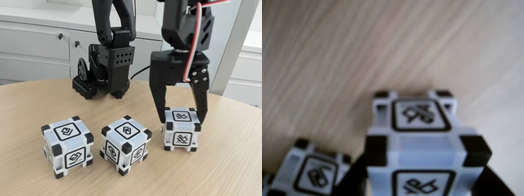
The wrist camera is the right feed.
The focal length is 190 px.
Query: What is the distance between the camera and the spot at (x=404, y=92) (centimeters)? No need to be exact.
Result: about 13 cm
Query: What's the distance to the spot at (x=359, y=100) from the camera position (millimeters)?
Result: about 135 mm
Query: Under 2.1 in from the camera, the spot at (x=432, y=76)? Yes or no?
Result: no
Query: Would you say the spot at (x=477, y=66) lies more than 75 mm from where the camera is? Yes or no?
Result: yes
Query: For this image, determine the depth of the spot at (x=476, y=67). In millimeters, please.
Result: about 127 mm
